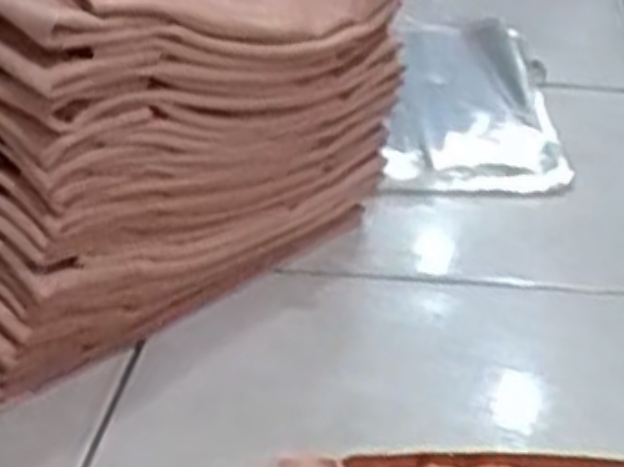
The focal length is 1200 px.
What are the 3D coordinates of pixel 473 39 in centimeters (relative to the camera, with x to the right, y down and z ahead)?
(17.6, -21.4, 130.6)

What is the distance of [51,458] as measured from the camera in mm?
732

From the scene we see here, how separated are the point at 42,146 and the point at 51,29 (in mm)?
66

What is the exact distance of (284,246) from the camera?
90.5cm

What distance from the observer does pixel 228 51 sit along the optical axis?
0.770 m

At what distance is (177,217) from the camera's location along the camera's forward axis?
80.2 centimetres

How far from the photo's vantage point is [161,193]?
2.565ft

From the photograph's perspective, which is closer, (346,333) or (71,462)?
(71,462)

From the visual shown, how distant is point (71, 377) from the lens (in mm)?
807

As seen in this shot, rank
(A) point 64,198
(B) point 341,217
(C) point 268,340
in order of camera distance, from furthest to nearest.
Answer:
(B) point 341,217, (C) point 268,340, (A) point 64,198

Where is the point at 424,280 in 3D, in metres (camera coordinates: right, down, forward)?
(0.085, 0.036, 0.913)

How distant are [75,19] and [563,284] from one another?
419mm

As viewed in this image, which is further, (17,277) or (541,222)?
(541,222)

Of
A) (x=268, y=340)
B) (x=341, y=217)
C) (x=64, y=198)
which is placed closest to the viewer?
(x=64, y=198)

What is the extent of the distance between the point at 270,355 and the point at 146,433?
0.317 feet

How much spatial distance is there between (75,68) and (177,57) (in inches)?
3.07

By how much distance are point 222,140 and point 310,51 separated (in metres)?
0.089

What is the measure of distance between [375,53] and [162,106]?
0.205m

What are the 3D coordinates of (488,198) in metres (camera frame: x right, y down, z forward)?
(0.150, -0.029, 1.021)

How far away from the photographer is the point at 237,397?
789mm

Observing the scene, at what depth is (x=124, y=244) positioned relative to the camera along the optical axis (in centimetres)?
77.0

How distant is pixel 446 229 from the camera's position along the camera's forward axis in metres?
0.985

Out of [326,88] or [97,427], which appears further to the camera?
[326,88]
